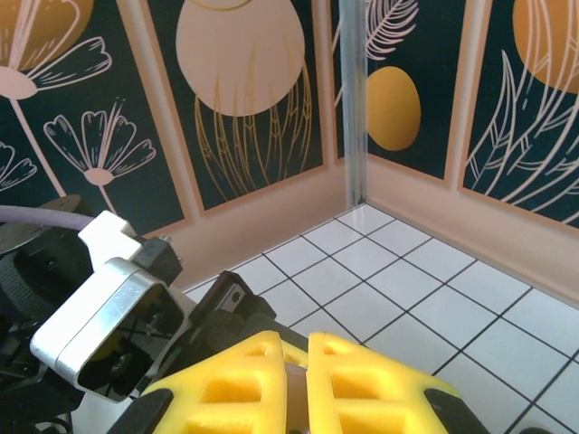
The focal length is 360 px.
How much farther than the spot at pixel <77, 334> is the spot at pixel <547, 188> from the camera (meters)? -> I'd say 0.442 m.
Can you tell if the spot at pixel <540, 205> is closer to the camera than the spot at pixel <298, 16>? Yes or no? -> yes
Given the spot at pixel <225, 278> and the spot at pixel <185, 209>, return the one farther from the camera. -> It's the spot at pixel <185, 209>.
Compute the depth of the spot at pixel <175, 181> in camera coordinates. Use meters. -> 0.676 m from the camera.
